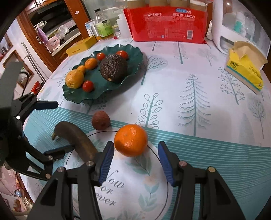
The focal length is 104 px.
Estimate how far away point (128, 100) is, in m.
0.194
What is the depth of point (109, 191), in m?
0.125
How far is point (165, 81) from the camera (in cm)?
19.9
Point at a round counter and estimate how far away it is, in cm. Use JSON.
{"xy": [212, 94], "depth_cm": 16.3}
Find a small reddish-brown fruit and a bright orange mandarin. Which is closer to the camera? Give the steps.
Small reddish-brown fruit: at (101, 120), depth ≈ 15.7 cm
Bright orange mandarin: at (131, 140), depth ≈ 12.3 cm
Comparison: 12.3 < 15.7
Closer: bright orange mandarin
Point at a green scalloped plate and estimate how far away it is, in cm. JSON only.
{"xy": [135, 57], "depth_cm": 23.3}
